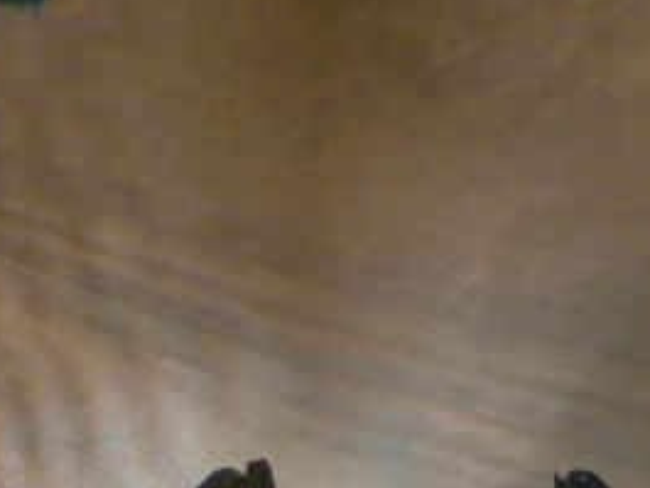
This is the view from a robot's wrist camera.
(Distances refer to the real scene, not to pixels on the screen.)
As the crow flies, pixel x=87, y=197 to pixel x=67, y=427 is 2.7 inches.
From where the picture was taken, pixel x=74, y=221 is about 9.7 inches away.
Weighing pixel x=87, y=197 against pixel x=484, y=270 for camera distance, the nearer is pixel x=484, y=270.
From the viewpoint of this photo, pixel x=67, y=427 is 9.7 inches away.
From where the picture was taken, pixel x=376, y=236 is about 7.0 inches away.
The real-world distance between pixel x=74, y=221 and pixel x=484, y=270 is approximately 5.4 inches.
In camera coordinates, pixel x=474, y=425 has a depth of 6.4 inches.
